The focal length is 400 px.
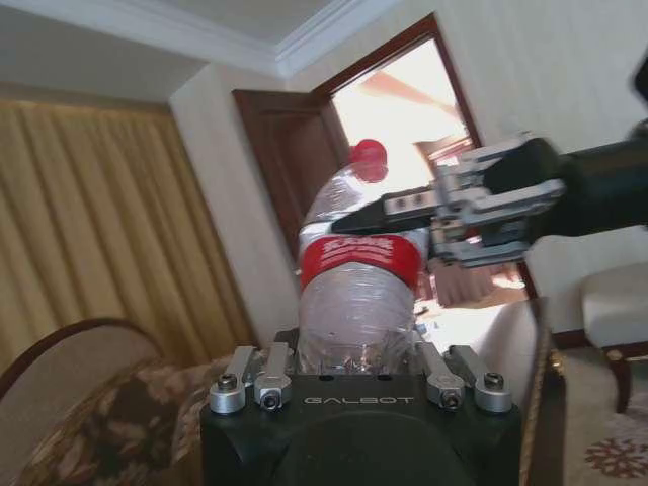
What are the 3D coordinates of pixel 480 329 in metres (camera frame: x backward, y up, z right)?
(-0.676, -0.139, 0.263)

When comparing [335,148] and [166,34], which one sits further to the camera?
[335,148]

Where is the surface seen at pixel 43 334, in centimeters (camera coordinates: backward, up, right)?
(-192.0, -42.1, -137.2)

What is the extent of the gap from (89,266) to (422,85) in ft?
7.303

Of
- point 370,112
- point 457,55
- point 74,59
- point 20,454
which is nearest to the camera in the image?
point 20,454

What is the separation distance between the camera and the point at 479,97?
222.6 cm

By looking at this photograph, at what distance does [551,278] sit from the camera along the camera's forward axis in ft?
7.257

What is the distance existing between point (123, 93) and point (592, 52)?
8.208 feet

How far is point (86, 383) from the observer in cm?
146.6

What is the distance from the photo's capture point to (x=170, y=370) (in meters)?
1.534

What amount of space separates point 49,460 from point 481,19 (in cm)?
268.4

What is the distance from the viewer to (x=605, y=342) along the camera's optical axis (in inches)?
63.11

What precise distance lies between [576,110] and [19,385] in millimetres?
2681

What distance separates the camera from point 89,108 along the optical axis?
2504mm

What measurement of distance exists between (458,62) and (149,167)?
6.849ft

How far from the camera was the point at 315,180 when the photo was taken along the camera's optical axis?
8.083 ft

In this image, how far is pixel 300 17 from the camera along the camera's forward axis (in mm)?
2572

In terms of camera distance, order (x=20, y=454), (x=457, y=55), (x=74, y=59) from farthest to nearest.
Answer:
(x=457, y=55), (x=74, y=59), (x=20, y=454)

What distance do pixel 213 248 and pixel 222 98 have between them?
1.100 m

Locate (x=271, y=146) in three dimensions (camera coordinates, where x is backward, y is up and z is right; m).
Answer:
(-2.266, 0.578, -0.306)

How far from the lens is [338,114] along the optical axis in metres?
2.807

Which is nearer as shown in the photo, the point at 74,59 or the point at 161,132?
the point at 74,59

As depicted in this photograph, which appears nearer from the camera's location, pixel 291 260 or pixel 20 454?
pixel 20 454
